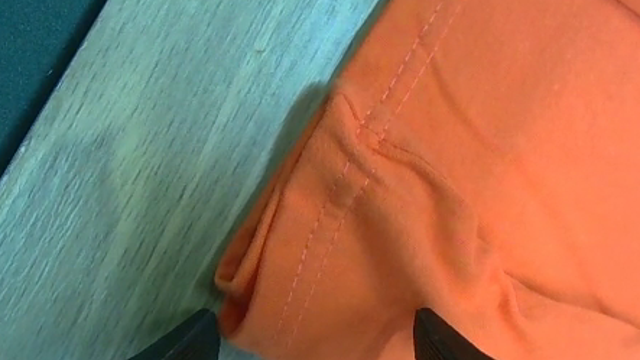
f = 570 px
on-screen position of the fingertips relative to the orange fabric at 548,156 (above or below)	below
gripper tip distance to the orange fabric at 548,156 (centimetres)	9
